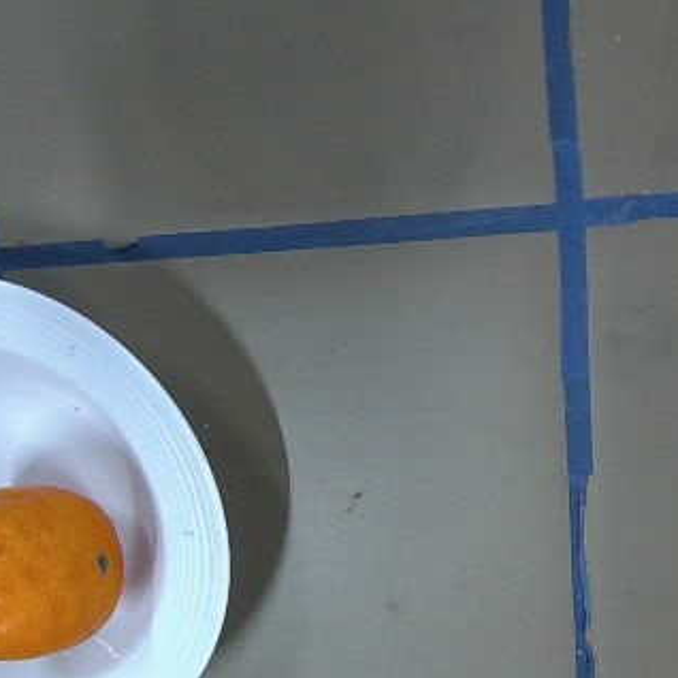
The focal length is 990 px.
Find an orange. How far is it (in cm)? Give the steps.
Position in the image: (26, 557)
Opposite edges: (23, 487), (23, 657)
Span in the image = 657 − 487 = 170 px
Actual span ≈ 6.8 cm
Distance = focal length × actual span ÷ span in the image = 990 × 6.8 ÷ 170 = 39.6 cm
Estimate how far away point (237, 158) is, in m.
0.384
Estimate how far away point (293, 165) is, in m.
0.380
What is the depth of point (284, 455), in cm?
41.6
